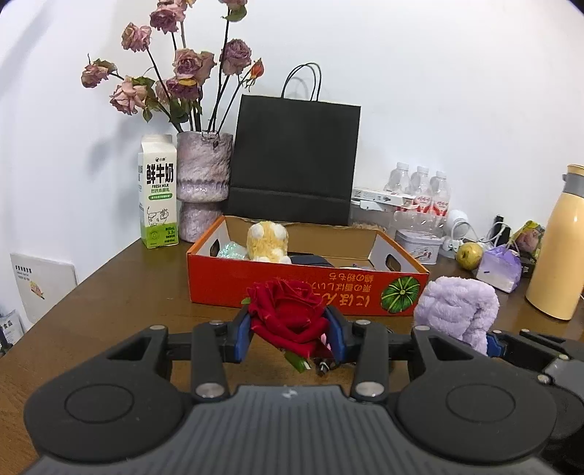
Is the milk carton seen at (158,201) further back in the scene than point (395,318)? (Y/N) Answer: Y
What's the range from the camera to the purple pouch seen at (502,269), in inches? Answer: 18.0 in
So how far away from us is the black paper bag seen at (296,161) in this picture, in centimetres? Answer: 53.0 cm
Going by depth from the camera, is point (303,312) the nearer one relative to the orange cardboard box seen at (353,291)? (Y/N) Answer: Y
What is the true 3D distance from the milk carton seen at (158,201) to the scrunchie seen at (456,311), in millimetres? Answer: 522 mm
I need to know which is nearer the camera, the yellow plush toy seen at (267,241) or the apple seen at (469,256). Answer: The yellow plush toy
